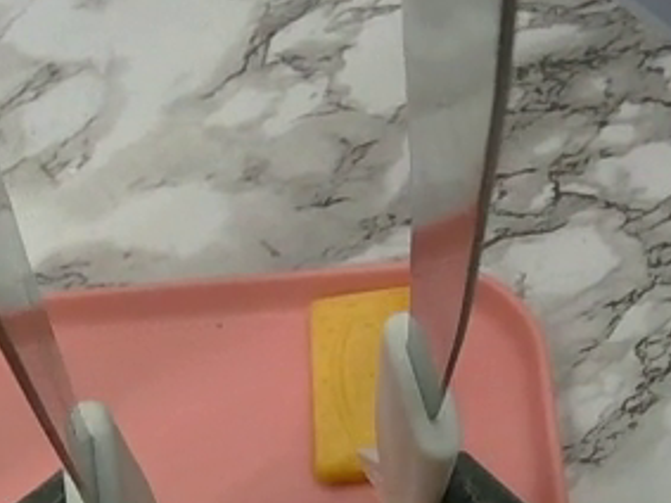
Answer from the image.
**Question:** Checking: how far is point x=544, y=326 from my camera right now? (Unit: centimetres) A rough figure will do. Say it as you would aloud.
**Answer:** Twenty-seven centimetres.

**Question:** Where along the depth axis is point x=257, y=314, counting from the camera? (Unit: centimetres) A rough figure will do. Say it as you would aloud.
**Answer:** Twenty-eight centimetres.

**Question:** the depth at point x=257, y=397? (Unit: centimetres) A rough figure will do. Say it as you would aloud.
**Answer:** Twenty-six centimetres.

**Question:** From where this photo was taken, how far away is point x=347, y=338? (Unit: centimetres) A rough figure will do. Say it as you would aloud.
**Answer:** Twenty-six centimetres.

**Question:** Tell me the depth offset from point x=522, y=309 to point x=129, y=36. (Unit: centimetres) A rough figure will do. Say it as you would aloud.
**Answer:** Ten centimetres.

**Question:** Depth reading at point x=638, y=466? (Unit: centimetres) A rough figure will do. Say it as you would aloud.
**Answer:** Twenty-four centimetres.

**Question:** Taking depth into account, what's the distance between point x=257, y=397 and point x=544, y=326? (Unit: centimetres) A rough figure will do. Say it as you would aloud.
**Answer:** Eight centimetres.

